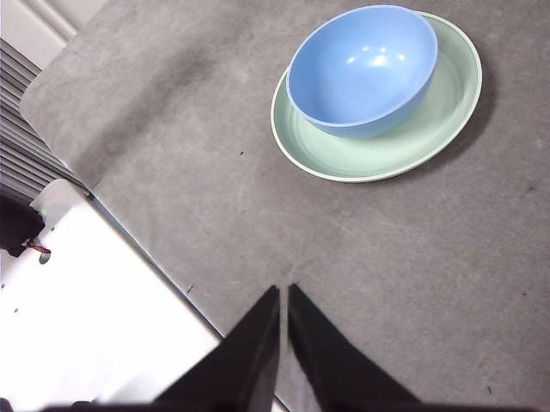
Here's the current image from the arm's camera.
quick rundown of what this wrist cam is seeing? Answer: A blue bowl sits tilted on a pale green plate near the top of the view, and the bowl looks empty. Dark gripper fingers come in blurred at the bottom, and there's a white surface at the lower left with a dark object by the left edge.
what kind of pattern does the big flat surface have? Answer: mottled, stone- or concrete-like
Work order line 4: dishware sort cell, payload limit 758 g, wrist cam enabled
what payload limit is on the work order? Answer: 758 g
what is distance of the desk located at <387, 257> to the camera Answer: 32.6 centimeters
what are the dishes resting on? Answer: a flat grey-brown tabletop or counter
